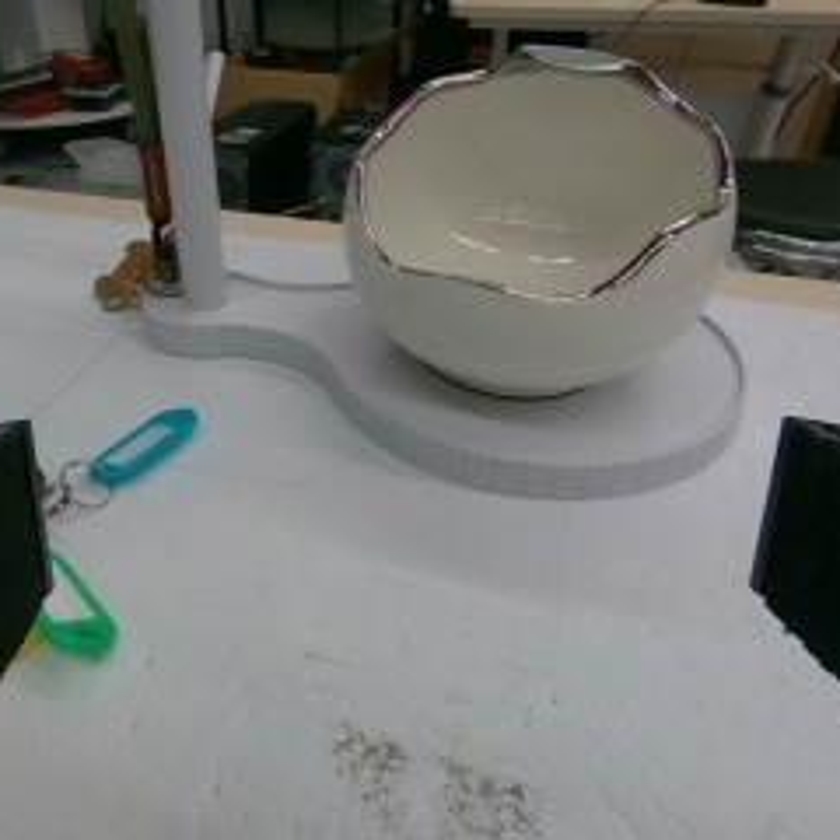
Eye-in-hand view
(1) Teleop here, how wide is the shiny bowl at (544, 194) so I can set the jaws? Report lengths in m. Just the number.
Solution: 0.128
